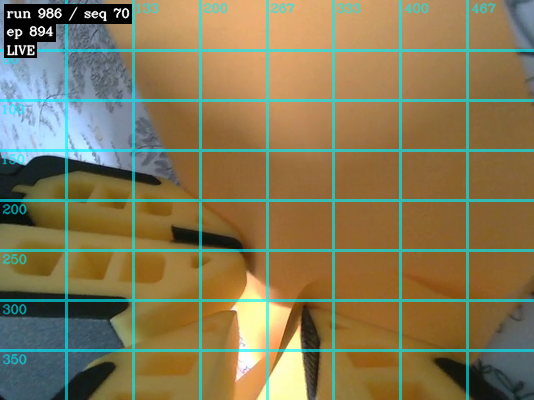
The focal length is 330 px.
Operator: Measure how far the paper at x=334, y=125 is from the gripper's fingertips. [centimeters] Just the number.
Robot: 6
